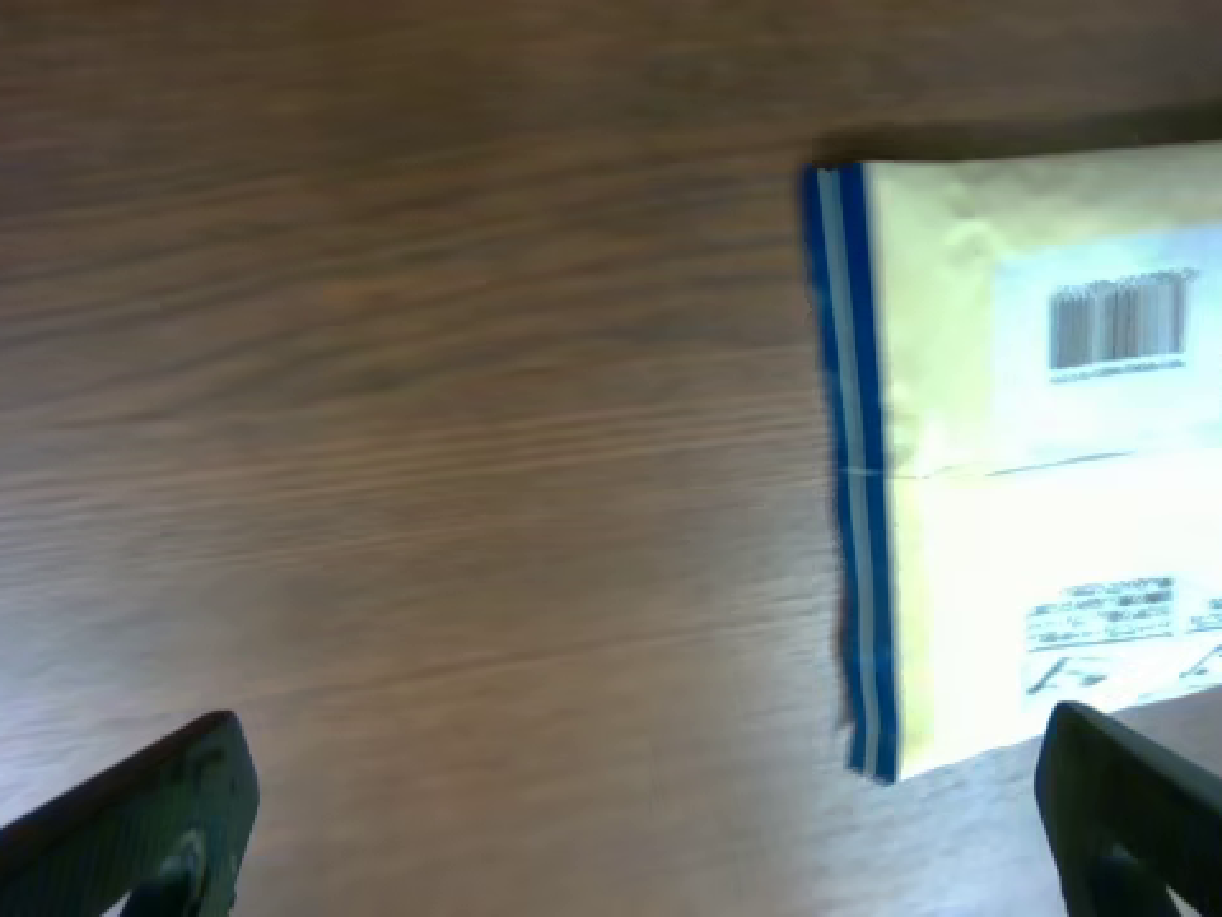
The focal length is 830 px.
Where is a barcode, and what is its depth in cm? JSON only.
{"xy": [1116, 317], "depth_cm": 15.2}
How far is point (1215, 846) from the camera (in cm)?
6.7
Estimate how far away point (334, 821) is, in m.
0.181
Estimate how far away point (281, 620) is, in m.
0.163
